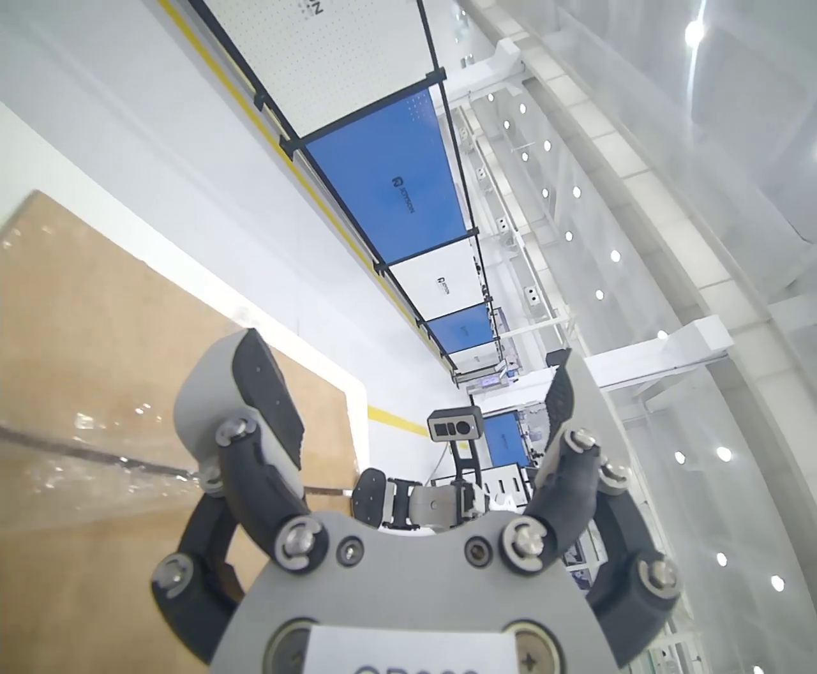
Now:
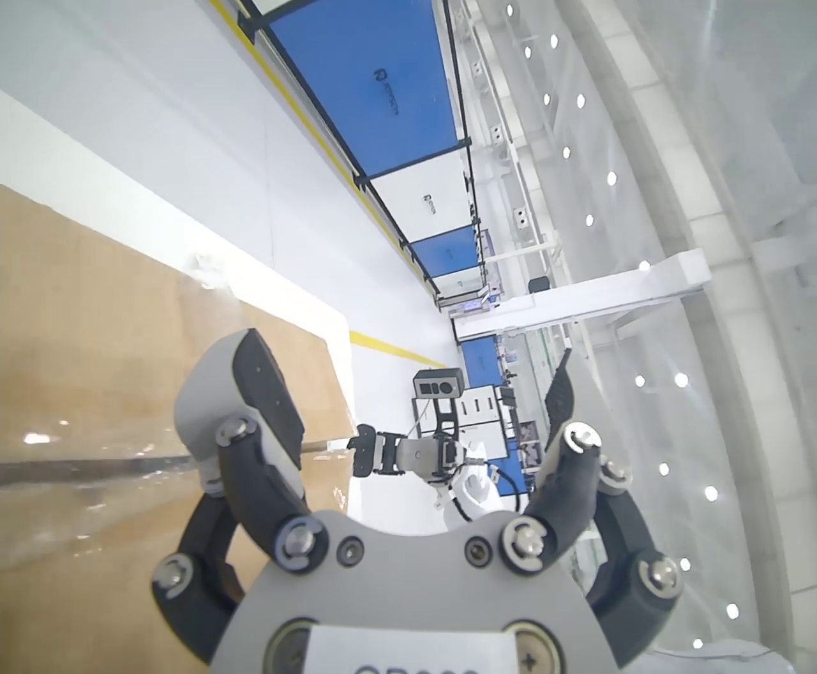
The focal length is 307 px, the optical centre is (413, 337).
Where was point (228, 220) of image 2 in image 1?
[260, 301]
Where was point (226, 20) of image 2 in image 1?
[269, 142]
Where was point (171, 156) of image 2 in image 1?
[217, 248]
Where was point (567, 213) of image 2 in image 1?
[577, 289]
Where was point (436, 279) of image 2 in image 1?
[453, 356]
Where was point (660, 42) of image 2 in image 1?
[645, 135]
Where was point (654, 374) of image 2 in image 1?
[694, 449]
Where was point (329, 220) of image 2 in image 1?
[350, 301]
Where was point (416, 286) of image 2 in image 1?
[433, 363]
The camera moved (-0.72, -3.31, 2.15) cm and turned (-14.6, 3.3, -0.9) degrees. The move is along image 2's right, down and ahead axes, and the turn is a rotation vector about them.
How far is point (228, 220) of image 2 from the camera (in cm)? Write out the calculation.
Same point in image 1: (260, 301)
Lens distortion: small
Without the rotation = (260, 301) rotated by (14.6, -3.3, 0.9) degrees = (227, 212)
Shift in y = 212 - 220 = -8 px, too small to triangulate
Estimated depth: about 130.0 cm
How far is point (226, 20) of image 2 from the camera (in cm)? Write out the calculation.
Same point in image 1: (269, 142)
Lens distortion: too large to triangulate
Estimated depth: about 147.7 cm
